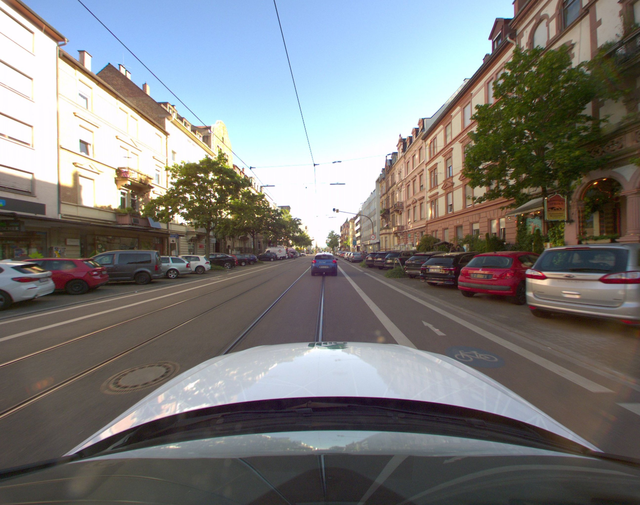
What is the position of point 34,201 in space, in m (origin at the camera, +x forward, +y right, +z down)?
(14.34, -17.34, -2.91)

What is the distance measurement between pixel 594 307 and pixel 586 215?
1104cm

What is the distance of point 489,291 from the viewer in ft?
22.8

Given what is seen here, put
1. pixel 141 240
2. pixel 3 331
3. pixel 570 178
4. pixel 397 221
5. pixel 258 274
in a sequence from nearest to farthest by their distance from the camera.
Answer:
1. pixel 3 331
2. pixel 570 178
3. pixel 258 274
4. pixel 141 240
5. pixel 397 221

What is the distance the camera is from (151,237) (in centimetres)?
2379

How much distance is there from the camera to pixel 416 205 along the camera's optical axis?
3291cm

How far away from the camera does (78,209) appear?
16841 millimetres

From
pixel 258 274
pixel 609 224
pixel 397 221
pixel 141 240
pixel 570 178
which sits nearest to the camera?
pixel 570 178

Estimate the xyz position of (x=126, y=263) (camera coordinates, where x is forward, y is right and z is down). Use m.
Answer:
(12.17, -10.05, 0.64)

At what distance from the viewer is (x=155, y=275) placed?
1283 cm

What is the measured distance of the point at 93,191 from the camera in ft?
59.3

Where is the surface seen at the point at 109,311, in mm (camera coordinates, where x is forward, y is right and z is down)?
(6648, -5975, 1658)

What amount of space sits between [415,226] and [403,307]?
2946 centimetres

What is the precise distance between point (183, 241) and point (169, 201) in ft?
39.1

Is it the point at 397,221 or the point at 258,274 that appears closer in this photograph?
the point at 258,274

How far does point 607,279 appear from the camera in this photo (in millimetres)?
4181

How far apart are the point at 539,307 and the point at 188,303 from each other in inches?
354

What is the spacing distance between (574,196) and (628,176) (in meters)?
1.79

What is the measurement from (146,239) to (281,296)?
2173 cm

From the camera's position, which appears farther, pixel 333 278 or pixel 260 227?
pixel 260 227

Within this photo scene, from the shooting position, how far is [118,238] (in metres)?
21.2

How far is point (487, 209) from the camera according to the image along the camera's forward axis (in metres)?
18.6

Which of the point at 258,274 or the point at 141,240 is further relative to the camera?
the point at 141,240
